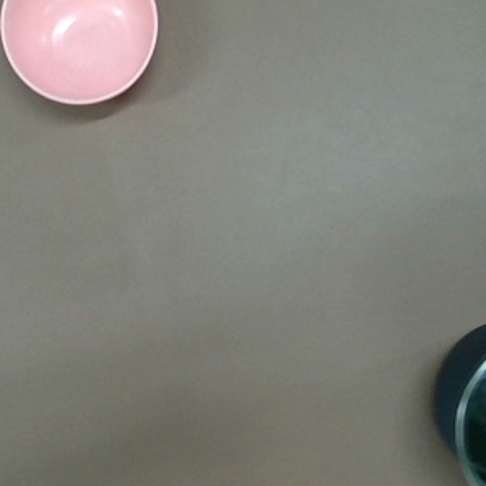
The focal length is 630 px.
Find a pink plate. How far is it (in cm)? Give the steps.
Position in the image: (78, 8)
Edge pixels: (0, 23), (156, 23)
Apparent size = 156 - 0 = 156 px
True size ~ 13.7 cm
Distance from the camera = focal length * true size / apparent size = 630 * 13.7 / 156 = 55.3 cm
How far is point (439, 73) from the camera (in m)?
0.574
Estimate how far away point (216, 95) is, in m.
0.586
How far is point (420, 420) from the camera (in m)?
0.599
